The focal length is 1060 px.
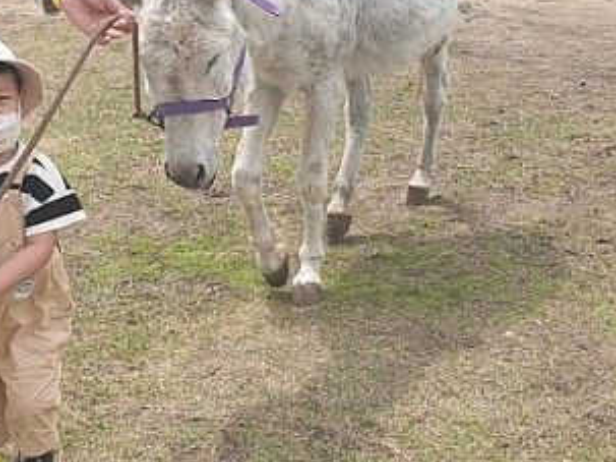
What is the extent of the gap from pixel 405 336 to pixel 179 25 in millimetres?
1379

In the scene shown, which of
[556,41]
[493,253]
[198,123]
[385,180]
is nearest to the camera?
[198,123]

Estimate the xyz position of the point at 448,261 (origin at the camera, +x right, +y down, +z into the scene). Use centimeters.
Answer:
(57, 12, 455)

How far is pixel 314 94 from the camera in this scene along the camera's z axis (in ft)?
13.3

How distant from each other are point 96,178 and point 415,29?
186cm

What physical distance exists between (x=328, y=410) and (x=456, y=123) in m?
3.63

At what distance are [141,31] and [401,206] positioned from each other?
90.1 inches

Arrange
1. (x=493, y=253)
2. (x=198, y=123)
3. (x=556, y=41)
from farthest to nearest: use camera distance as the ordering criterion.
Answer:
(x=556, y=41) → (x=493, y=253) → (x=198, y=123)

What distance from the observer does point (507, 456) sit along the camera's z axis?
10.00 feet

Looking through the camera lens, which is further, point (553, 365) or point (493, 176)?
point (493, 176)

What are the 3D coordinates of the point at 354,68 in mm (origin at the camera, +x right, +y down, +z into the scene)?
(197, -696, 4558)

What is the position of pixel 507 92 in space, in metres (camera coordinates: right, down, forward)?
(1.33, -0.94, 7.34)

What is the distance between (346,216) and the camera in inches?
189

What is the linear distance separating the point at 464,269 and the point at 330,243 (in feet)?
2.07

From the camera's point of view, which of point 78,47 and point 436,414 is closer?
point 436,414

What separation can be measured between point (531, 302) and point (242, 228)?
134 centimetres

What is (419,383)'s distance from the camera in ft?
11.4

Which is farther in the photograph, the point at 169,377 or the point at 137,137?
the point at 137,137

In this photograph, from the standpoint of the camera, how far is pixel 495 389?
3.43 metres

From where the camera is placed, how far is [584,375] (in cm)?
352

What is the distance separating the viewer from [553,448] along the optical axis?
3.08 m

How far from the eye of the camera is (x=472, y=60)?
854 cm

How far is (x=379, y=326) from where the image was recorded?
391 centimetres
